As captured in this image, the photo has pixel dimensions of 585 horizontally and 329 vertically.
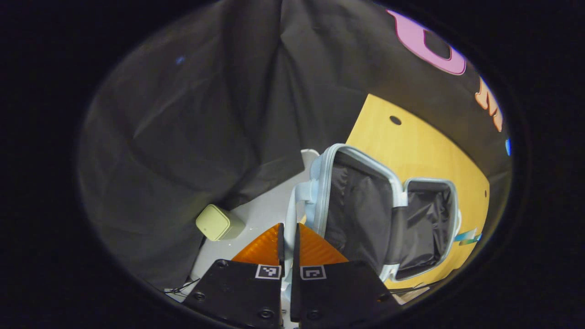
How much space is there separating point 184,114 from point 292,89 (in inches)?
18.67

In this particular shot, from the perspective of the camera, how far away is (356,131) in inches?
15.83

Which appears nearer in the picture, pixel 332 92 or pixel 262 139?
pixel 332 92

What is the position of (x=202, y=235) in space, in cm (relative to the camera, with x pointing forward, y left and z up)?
(79.5, 64.3, -55.2)

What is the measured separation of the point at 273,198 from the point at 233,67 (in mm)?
965

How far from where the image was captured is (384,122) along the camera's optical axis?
42.5cm

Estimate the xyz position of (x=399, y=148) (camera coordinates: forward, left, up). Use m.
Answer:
(0.369, -0.338, 0.067)

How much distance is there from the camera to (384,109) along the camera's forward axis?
458mm

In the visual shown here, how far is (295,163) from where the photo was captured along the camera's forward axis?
1034 mm

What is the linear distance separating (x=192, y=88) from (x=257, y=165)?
60.4 centimetres

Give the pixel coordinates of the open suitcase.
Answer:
[388,214]

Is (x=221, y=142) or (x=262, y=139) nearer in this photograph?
(x=221, y=142)

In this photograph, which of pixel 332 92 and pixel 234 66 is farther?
pixel 332 92

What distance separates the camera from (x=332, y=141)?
38.08 inches

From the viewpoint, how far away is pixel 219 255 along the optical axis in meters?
0.859

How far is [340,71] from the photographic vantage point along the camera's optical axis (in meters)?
0.458

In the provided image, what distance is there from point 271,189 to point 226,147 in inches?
24.92

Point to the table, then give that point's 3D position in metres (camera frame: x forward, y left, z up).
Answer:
[411, 146], at (0.372, -0.404, 0.081)

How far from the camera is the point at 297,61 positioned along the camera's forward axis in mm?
452
